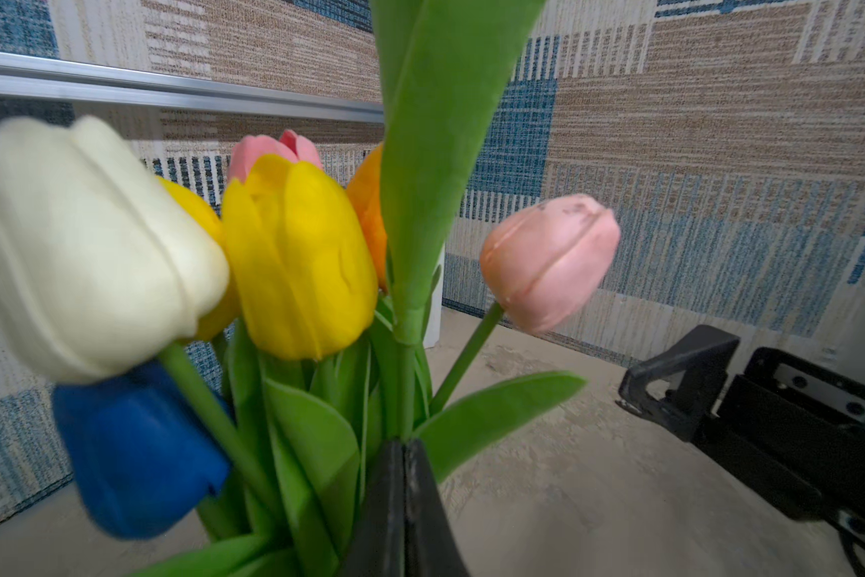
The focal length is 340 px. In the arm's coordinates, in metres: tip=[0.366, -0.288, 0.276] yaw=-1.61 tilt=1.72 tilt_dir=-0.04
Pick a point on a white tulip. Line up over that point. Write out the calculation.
White tulip: pixel (96, 272)
Spot straight below the gripper: (397, 460)
Error right in the picture ≈ -0.047 m
Error up in the picture ≈ -0.024 m (measured parallel to the ground, though from here the point appears above the landing spot)
Picture right, in the arm's axes = (cos(yaw), sin(yaw)) = (cos(-1.61), sin(-1.61)) = (-0.039, -0.999)
Picture up, in the arm's axes = (-sin(yaw), cos(yaw)) = (0.999, -0.039)
Move = error right · picture right + error up · picture up = -0.047 · (-0.039, -0.999) + (-0.024) · (0.999, -0.039) = (-0.022, 0.048) m
New position = tip + move = (0.366, -0.288) + (-0.022, 0.048) = (0.344, -0.240) m
Length of the move = √((-0.022)² + 0.048²) = 0.053 m
Already lined up (within 0.02 m)? 0.053 ≥ 0.02, so no
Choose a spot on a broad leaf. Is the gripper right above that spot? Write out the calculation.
Broad leaf: pixel (541, 391)
Spot straight below the gripper: (397, 460)
Error right in the picture ≈ 0.041 m
Error up in the picture ≈ 0.006 m
Picture right, in the arm's axes = (cos(yaw), sin(yaw)) = (cos(-1.61), sin(-1.61)) = (-0.039, -0.999)
Picture up, in the arm's axes = (-sin(yaw), cos(yaw)) = (0.999, -0.039)
Move = error right · picture right + error up · picture up = 0.041 · (-0.039, -0.999) + 0.006 · (0.999, -0.039) = (0.004, -0.041) m
New position = tip + move = (0.366, -0.288) + (0.004, -0.041) = (0.370, -0.329) m
Length of the move = √(0.004² + (-0.041)²) = 0.041 m
Lined up (within 0.02 m)? 0.041 ≥ 0.02, so no
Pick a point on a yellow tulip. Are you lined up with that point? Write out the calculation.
Yellow tulip: pixel (300, 264)
Spot straight below the gripper: (397, 460)
Error right in the picture ≈ -0.021 m
Error up in the picture ≈ -0.005 m (measured parallel to the ground, though from here the point appears above the landing spot)
Picture right, in the arm's axes = (cos(yaw), sin(yaw)) = (cos(-1.61), sin(-1.61)) = (-0.039, -0.999)
Picture up, in the arm's axes = (-sin(yaw), cos(yaw)) = (0.999, -0.039)
Move = error right · picture right + error up · picture up = -0.021 · (-0.039, -0.999) + (-0.005) · (0.999, -0.039) = (-0.004, 0.021) m
New position = tip + move = (0.366, -0.288) + (-0.004, 0.021) = (0.362, -0.267) m
Length of the move = √((-0.004)² + 0.021²) = 0.021 m
Lined up (within 0.02 m)? 0.021 ≥ 0.02, so no
